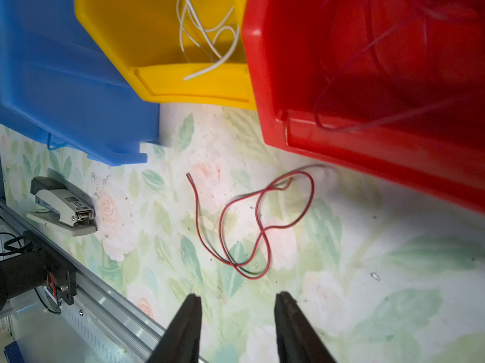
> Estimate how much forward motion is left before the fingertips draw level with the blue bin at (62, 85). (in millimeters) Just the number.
82
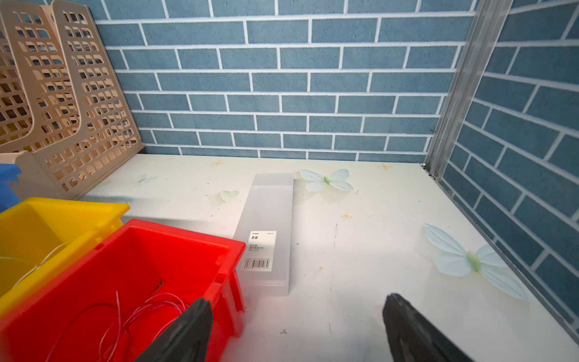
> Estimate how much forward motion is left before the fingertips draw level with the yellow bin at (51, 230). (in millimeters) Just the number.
126
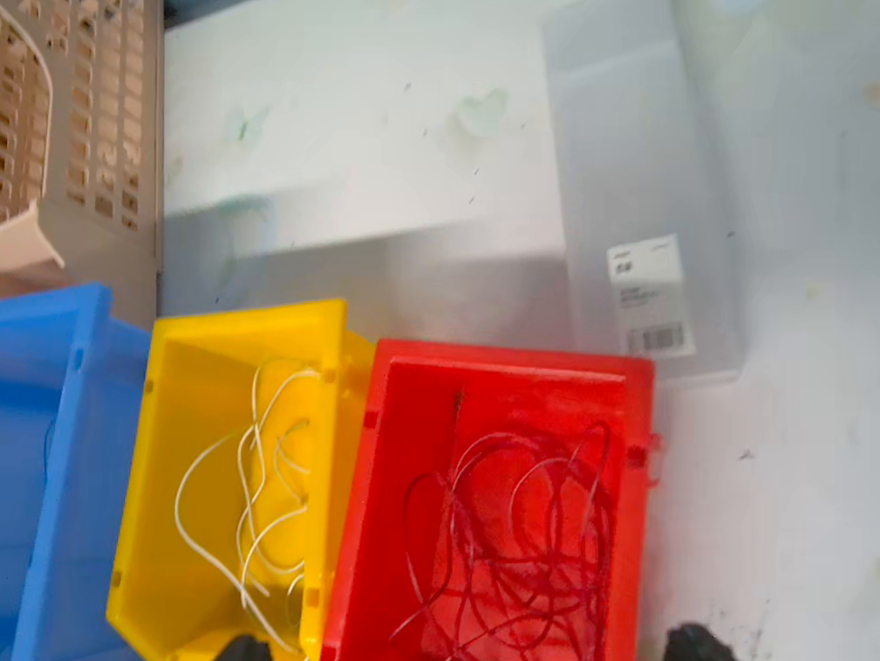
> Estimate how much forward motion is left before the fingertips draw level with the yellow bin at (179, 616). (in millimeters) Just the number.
149
